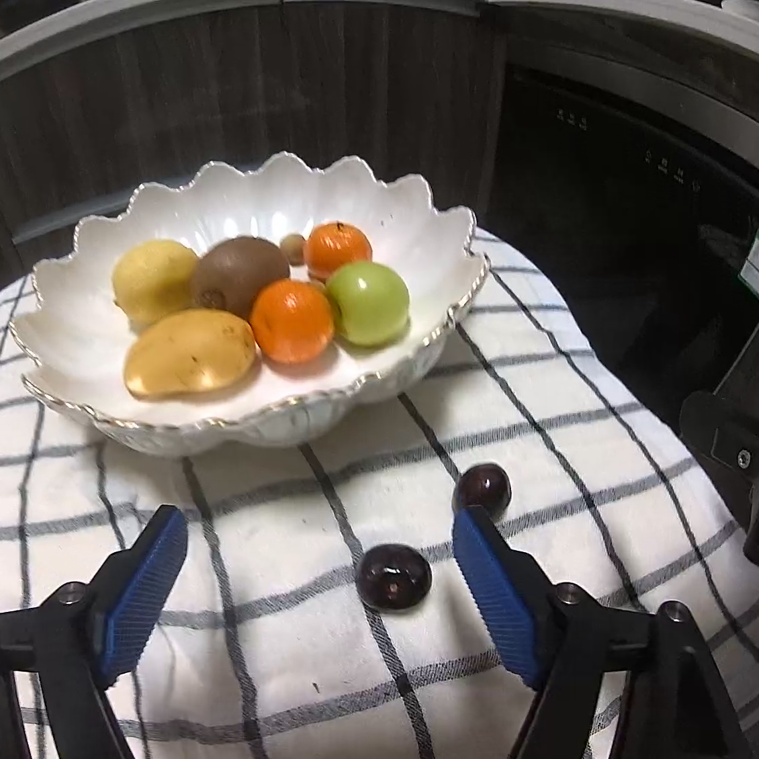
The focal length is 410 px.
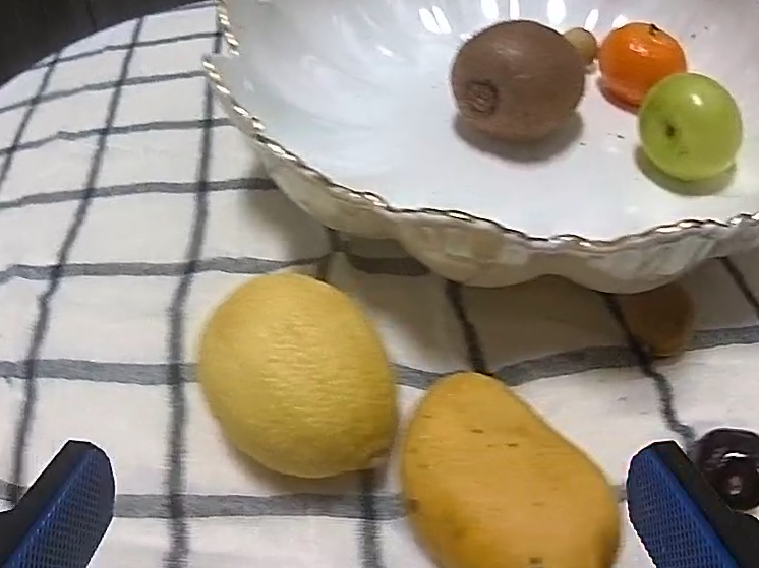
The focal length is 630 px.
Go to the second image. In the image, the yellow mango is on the right.
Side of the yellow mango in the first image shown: left.
